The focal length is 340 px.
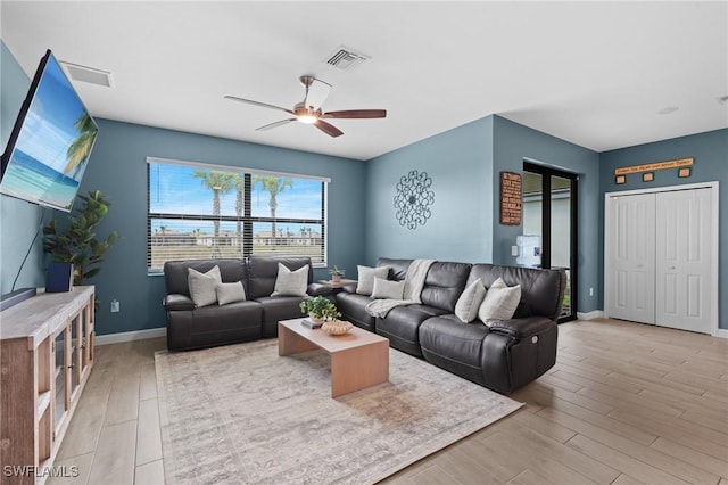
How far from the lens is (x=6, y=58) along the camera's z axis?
101 inches

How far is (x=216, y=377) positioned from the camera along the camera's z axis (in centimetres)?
307

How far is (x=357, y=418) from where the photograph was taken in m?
2.38

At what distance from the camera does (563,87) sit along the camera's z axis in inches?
129

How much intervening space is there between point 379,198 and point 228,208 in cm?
249

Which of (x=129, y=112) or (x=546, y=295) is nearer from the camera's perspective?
(x=546, y=295)

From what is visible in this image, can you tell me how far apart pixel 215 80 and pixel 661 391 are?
15.7 feet

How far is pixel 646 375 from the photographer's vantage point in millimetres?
3223

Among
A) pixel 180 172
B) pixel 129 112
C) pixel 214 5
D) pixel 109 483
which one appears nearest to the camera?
pixel 109 483

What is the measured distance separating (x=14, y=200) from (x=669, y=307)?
7.74 metres

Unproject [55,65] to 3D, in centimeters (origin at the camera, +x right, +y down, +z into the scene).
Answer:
(-188, -108, 206)

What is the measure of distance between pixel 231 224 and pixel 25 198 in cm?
282

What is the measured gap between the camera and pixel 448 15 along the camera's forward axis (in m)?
2.20

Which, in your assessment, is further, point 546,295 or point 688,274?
point 688,274

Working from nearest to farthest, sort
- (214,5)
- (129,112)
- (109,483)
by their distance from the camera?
1. (109,483)
2. (214,5)
3. (129,112)

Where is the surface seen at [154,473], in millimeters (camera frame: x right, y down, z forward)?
(-1150, 1263, 1854)

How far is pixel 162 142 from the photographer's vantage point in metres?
4.48

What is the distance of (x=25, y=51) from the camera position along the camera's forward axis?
2.63m

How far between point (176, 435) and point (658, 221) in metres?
6.53

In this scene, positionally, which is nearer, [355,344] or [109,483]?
[109,483]

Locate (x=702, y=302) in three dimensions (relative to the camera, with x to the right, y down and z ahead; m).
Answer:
(4.66, 0.82, 4.66)

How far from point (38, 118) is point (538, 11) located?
3194mm

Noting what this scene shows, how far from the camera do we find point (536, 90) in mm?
3342
